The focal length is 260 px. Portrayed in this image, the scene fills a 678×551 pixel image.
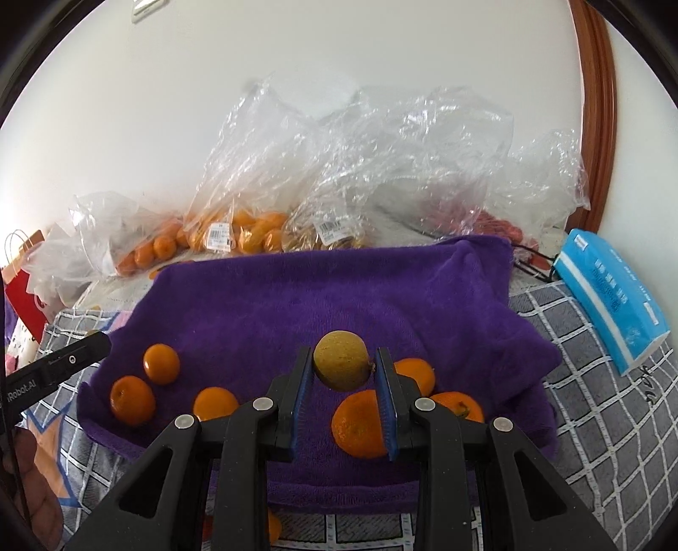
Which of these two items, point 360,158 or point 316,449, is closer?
point 316,449

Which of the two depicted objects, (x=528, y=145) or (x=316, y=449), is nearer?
(x=316, y=449)

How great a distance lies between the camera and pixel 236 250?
310mm

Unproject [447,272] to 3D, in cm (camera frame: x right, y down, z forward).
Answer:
(9.5, -1.5, 22.7)

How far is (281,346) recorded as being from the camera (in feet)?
0.663

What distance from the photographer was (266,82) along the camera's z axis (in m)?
0.206

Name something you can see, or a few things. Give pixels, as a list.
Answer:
- blue tissue pack (610, 297)

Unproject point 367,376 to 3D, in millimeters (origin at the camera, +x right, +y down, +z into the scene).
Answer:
(10, 39, 111)

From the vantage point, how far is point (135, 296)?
0.898ft

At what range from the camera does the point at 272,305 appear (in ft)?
0.785

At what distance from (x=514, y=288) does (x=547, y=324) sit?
5.6cm

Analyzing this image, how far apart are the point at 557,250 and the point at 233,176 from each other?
46.7 cm

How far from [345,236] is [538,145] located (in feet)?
1.069

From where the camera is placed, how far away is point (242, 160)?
29.5cm

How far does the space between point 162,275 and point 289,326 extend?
163 mm

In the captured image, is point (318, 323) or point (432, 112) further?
point (318, 323)

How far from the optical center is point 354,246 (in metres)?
0.281

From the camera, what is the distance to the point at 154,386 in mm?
166
